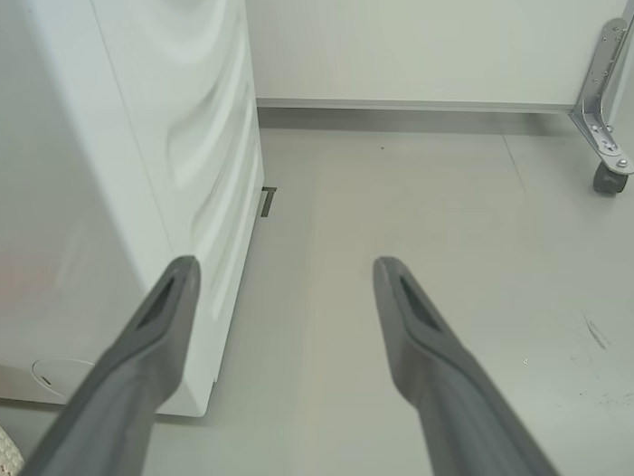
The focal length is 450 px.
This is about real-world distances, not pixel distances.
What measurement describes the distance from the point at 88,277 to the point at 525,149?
863mm

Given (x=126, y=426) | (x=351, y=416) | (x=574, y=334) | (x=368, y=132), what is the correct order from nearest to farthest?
1. (x=126, y=426)
2. (x=351, y=416)
3. (x=574, y=334)
4. (x=368, y=132)

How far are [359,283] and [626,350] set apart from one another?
34.1 cm

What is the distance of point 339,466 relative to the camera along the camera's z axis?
464mm

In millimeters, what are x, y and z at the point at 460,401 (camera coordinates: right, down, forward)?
(24, 28, 77)

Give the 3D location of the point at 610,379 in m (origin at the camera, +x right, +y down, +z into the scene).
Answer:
(0.343, 0.167, 0.548)

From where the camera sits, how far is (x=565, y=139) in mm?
952

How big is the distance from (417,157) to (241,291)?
0.474 meters

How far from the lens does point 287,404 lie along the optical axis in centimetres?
51.6

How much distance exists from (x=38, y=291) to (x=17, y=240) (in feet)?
0.190

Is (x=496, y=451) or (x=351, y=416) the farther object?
(x=351, y=416)

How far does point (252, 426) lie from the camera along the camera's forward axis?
1.619 feet

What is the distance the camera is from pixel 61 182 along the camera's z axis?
0.254 meters

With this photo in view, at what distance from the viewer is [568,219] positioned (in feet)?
2.516

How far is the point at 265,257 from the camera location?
70.5cm

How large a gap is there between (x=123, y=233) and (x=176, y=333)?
0.227 m

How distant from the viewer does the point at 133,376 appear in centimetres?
7.1

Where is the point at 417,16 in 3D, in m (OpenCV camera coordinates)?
(0.165, -0.376, 0.795)

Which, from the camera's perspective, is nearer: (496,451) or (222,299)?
(496,451)

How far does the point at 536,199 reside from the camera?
0.808 metres

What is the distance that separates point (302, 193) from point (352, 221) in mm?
121

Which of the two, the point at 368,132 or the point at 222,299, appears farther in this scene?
the point at 368,132

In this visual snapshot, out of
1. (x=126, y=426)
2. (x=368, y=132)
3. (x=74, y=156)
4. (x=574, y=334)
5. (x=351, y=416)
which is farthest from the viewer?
(x=368, y=132)
